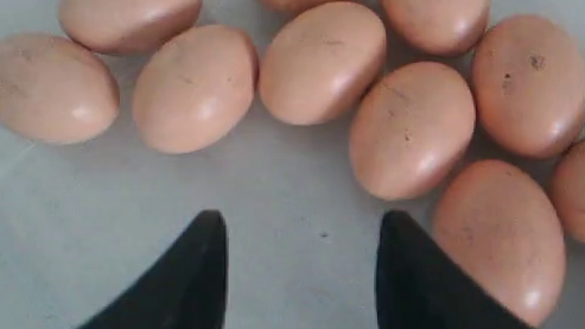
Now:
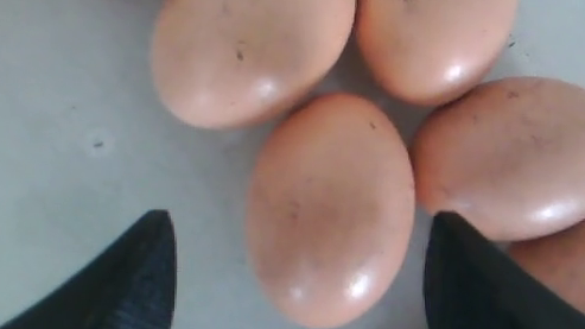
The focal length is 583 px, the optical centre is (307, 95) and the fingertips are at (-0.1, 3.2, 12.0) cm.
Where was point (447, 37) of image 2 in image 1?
[542, 104]
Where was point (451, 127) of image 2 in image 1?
[570, 166]
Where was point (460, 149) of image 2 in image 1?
[581, 177]
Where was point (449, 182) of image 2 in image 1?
[581, 203]
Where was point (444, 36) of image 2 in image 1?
[538, 102]
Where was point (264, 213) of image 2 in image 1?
[448, 243]
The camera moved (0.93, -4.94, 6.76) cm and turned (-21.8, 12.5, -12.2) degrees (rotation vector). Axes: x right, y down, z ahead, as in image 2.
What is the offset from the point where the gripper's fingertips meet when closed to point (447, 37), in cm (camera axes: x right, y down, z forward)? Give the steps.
Match in image 1: (542, 104)
Lens distortion: small
Corrected for the turn = (542, 104) rotated by (21.8, -12.5, 12.2) degrees = (429, -83)
Shift in y = -83 - 37 = -120 px
Pixels from centre = -83 - 95 = -178 px
Depth = (focal length × move down - pixels from centre × move ahead) / shift = (583 × (-4.94) - (-178) × 6.76) / (-120) = (-2880.02 - (-1203.28)) / (-120) = -1676.74 / (-120) = 14.0 cm
Right of the camera = (x - centre x) × depth / focal length = (447 - 307) × 14.0 / 583 = 3.4 cm
Down from the camera = (y - centre y) × depth / focal length = (37 - 95) × 14.0 / 583 = -1.4 cm
Offset = (right, down, depth) - fingertips = (3.4, -1.4, 14.0) - (-0.1, 3.2, 12.0) = (3.5, -4.6, 2.0) cm
Between the fingers? no
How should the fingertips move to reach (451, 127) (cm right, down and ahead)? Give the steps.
Match in image 1: (570, 166)
Lens distortion: small
Corrected for the turn = (570, 166) rotated by (21.8, -12.5, 12.2) degrees = (434, -17)
Shift in y = -17 - 127 = -144 px
Pixels from centre = -17 - 95 = -112 px
Depth = (focal length × move down - pixels from centre × move ahead) / shift = (583 × (-4.94) - (-112) × 6.76) / (-144) = (-2880.02 - (-757.12)) / (-144) = -2122.9 / (-144) = 14.7 cm
Right of the camera = (x - centre x) × depth / focal length = (451 - 307) × 14.7 / 583 = 3.6 cm
Down from the camera = (y - centre y) × depth / focal length = (127 - 95) × 14.7 / 583 = 0.8 cm
Offset = (right, down, depth) - fingertips = (3.6, 0.8, 14.7) - (-0.1, 3.2, 12.0) = (3.7, -2.4, 2.7) cm
Between the fingers? no
